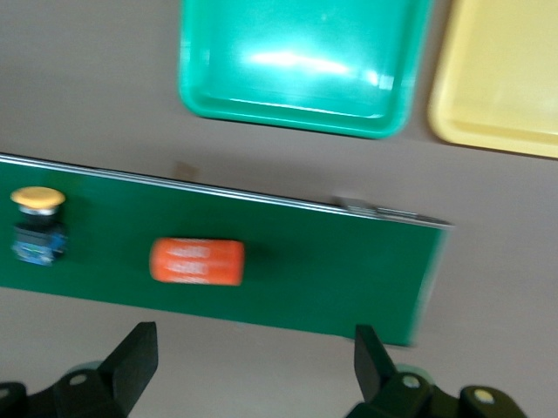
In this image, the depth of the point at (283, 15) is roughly 365 millimeters.
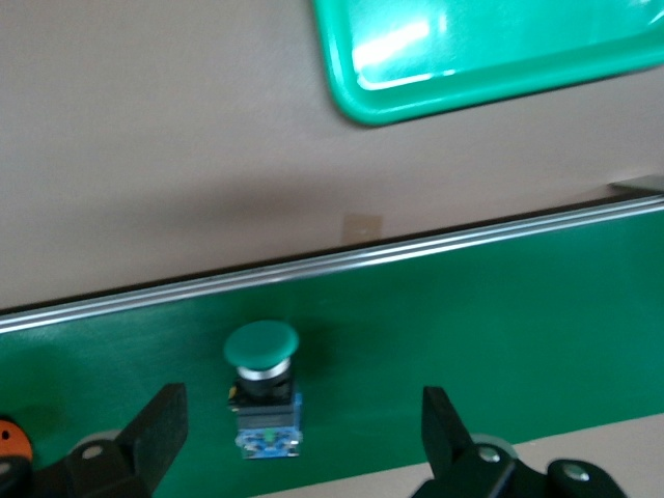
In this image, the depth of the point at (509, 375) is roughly 254 millimeters.
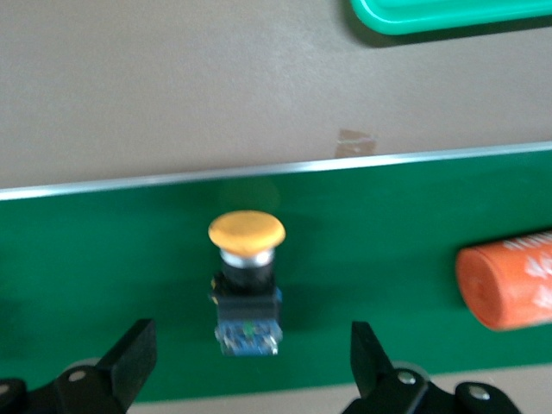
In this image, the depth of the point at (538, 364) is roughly 223 millimeters.
